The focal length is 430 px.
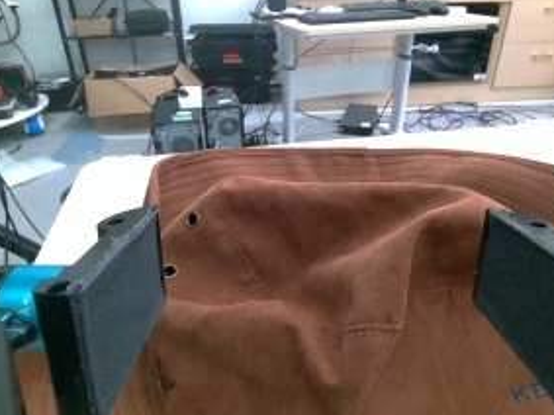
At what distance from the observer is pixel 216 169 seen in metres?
0.24

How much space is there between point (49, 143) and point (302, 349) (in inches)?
105.74

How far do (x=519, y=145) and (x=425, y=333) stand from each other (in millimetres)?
448

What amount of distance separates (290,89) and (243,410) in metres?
1.83

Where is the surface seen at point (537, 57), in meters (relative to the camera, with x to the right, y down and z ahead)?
(1.785, -1.026, 2.893)

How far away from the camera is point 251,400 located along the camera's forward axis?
16.2 cm

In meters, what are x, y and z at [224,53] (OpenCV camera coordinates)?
(-0.350, -1.022, 2.835)

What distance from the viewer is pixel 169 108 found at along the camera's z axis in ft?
5.36

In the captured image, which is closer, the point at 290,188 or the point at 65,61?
the point at 290,188

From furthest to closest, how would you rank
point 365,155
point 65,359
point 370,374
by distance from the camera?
point 365,155
point 370,374
point 65,359

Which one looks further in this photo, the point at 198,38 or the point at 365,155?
the point at 198,38

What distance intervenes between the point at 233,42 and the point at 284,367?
2901 millimetres

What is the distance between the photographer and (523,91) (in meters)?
3.01

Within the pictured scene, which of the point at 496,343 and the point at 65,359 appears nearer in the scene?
the point at 65,359

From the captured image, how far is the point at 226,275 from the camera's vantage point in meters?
0.20

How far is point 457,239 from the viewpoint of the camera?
15.2 centimetres

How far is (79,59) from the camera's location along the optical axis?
3.06 metres

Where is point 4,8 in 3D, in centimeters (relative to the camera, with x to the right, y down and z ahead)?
(-160.6, -117.5, 250.7)

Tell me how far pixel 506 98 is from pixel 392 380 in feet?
11.09

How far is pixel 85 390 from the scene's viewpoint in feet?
0.23

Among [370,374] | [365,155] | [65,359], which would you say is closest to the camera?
[65,359]

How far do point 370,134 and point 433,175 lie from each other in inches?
88.24

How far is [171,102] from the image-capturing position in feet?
5.54
